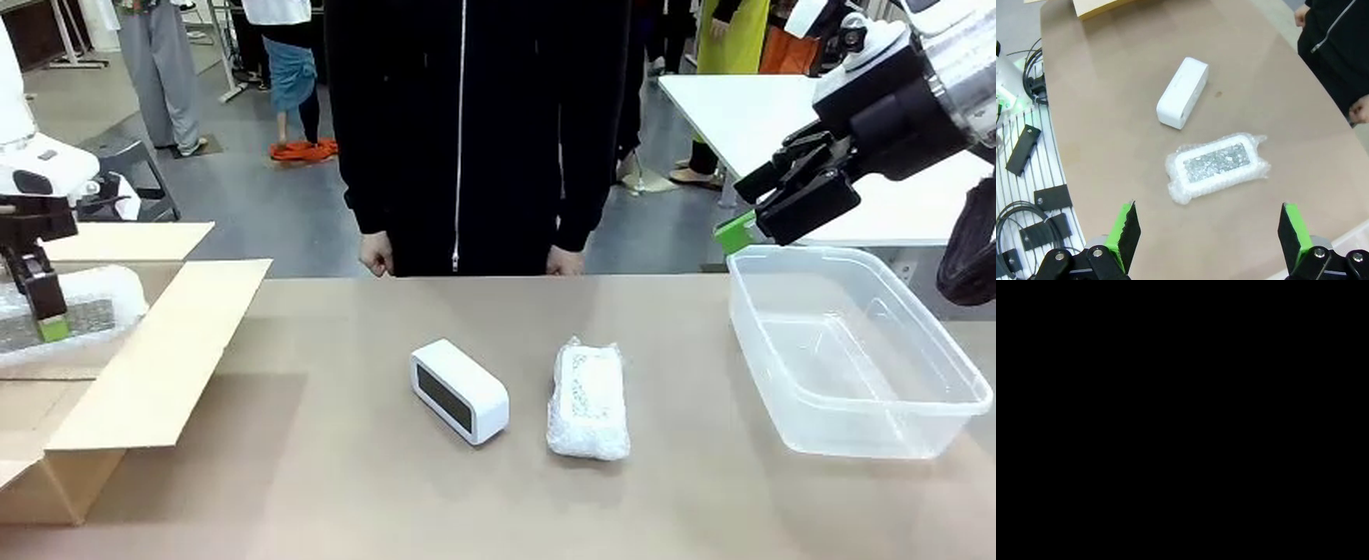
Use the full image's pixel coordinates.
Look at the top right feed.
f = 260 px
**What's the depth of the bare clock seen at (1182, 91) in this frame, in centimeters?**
I'd say 46.0 cm.

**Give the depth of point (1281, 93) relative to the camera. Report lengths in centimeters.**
It's roughly 53.4 cm from the lens.

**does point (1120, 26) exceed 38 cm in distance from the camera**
Yes.

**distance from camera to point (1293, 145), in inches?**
Depth: 19.2 in.

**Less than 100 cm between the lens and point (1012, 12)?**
No.

